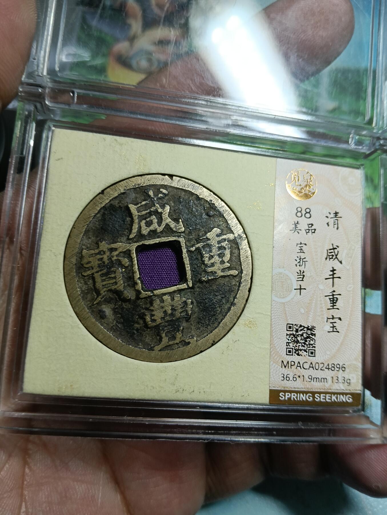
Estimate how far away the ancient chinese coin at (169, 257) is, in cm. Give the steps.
Edges: (63, 267), (252, 267)
True span ≈ 3.7 cm
Apparent span = 252 − 63 = 189 px
Focal length ≈ 400 px
Depth = focal length × true span ÷ apparent span = 400 × 3.7 ÷ 189 = 7.8 cm
